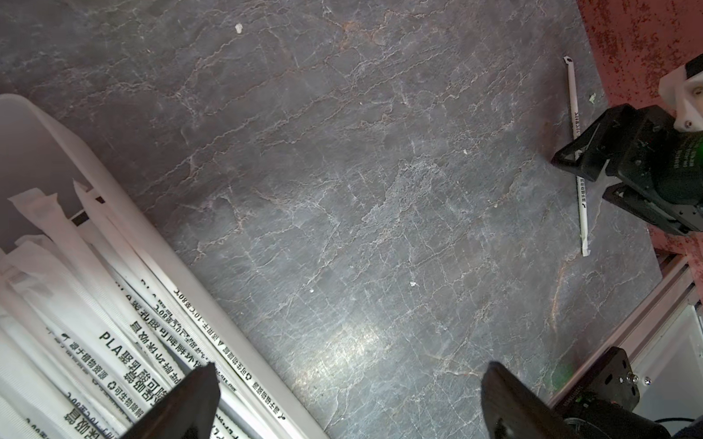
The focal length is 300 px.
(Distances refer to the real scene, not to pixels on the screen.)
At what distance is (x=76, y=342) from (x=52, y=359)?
0.013 metres

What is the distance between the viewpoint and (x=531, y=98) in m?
0.358

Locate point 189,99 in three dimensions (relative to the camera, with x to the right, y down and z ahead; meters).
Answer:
(-0.119, -0.083, 0.216)

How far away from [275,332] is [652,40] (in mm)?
588

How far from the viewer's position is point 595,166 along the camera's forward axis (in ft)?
0.957

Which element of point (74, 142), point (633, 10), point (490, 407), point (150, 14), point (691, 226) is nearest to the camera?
point (490, 407)

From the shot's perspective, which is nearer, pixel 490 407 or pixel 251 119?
pixel 490 407

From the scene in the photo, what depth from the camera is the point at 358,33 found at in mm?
273

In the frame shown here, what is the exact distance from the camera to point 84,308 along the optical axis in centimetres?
18.0

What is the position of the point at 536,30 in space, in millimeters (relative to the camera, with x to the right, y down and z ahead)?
(231, -221, 369)

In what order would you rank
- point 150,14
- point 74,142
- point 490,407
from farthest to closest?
point 150,14 > point 74,142 > point 490,407

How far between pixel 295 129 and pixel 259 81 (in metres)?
0.045

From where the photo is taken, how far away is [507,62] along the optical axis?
347 millimetres

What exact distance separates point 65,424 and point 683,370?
0.692 metres

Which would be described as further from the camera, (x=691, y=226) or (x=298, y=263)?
(x=691, y=226)

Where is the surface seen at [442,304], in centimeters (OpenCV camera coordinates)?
(8.6, 7.6, 29.2)

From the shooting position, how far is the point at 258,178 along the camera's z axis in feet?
0.761

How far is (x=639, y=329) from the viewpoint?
407mm

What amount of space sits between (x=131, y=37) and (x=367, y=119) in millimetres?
186

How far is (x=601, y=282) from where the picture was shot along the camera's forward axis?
0.389m

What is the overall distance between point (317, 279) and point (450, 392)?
167 mm

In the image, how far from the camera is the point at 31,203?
0.176 m

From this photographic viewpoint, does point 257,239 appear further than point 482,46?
No
